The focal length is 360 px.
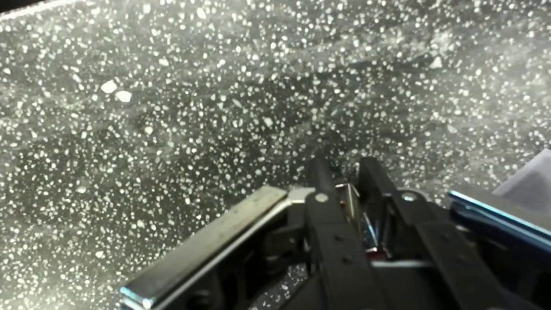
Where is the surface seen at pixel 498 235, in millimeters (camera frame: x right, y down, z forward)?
(68, 25, 110)

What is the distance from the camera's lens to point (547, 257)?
10.1 cm

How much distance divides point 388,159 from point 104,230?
0.14 meters

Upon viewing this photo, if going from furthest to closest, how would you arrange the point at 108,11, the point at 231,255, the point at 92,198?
the point at 92,198
the point at 108,11
the point at 231,255

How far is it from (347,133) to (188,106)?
0.242ft

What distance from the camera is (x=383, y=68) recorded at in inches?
6.46

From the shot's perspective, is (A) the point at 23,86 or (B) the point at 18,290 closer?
(A) the point at 23,86

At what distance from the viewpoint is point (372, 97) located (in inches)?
6.57

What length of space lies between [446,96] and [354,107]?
0.04m

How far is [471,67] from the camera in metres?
0.17

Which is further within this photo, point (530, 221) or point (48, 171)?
point (48, 171)

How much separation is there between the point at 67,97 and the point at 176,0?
6.4 cm

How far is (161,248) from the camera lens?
0.18 metres

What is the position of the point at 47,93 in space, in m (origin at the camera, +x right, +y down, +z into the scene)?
(-0.099, -0.027, 0.160)

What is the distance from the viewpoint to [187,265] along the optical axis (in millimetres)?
94

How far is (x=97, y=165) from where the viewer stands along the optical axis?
0.557 ft

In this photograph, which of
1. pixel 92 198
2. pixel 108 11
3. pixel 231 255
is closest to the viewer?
pixel 231 255

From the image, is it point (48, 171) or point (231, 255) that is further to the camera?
point (48, 171)

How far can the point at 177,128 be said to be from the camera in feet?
0.55

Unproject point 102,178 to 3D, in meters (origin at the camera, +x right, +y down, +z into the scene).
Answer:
(-0.080, 0.011, 0.172)

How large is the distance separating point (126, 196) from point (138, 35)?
0.07 metres

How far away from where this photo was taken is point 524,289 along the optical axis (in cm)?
10.5

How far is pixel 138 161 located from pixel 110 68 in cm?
4.3
